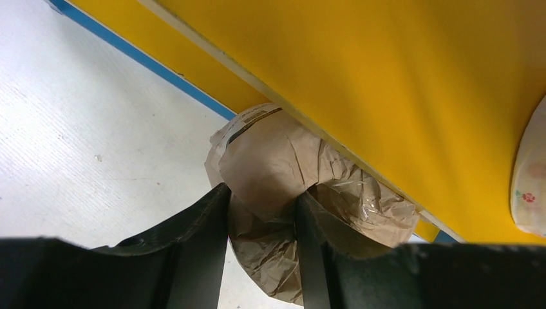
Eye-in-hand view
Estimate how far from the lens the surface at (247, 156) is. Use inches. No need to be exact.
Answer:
Close to 5in.
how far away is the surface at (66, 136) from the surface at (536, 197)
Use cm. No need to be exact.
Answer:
40cm or so.
